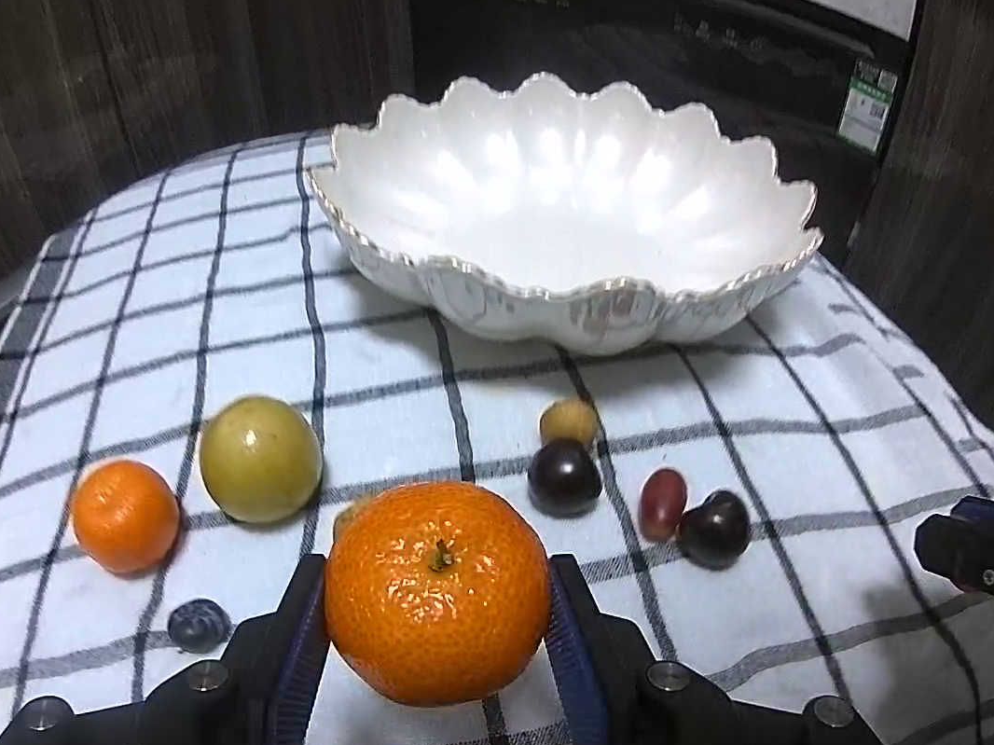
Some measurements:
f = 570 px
Query: Any idea how wide the green round fruit @ column 258, row 459 is (inches)?
Result: Approximately 2 in
Query: Who's farther from the camera here, the blueberry @ column 198, row 623 or the black built-in appliance @ column 667, row 32?
Result: The black built-in appliance
Query: Which of these two is further from the camera: the green round fruit @ column 258, row 459, the checked cloth @ column 405, row 367?
Result: The checked cloth
Query: Camera distance of the small mandarin @ column 124, row 514 (inches)?
Result: Approximately 7 in
Query: Report the depth value at the white scalloped bowl @ column 684, row 324. I need it in inches.
Result: Approximately 9 in
